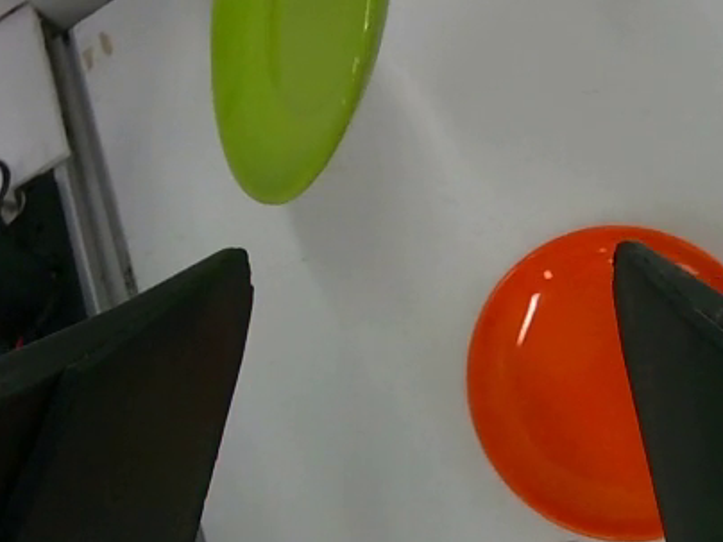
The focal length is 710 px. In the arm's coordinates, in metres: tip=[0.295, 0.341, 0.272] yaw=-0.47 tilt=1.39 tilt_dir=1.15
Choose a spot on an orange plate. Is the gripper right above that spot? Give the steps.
Orange plate: pixel (550, 396)
Spot straight below the gripper: (579, 433)
Error right in the image ~ -0.013 m
Error up in the image ~ 0.018 m
Image right, in the arm's axes = (cos(yaw), sin(yaw)) = (cos(-0.47), sin(-0.47)) = (0.892, -0.453)
Image up, in the arm's axes = (-sin(yaw), cos(yaw)) = (0.453, 0.892)
Move = error right * image right + error up * image up = -0.013 * (0.892, -0.453) + 0.018 * (0.453, 0.892) = (-0.003, 0.022) m
Target = tip + move = (0.295, 0.341) + (-0.003, 0.022) = (0.292, 0.363) m
Length of the move = sqrt((-0.003)**2 + 0.022**2) = 0.022 m
Lined up (within 0.02 m)? 0.022 >= 0.02, so no
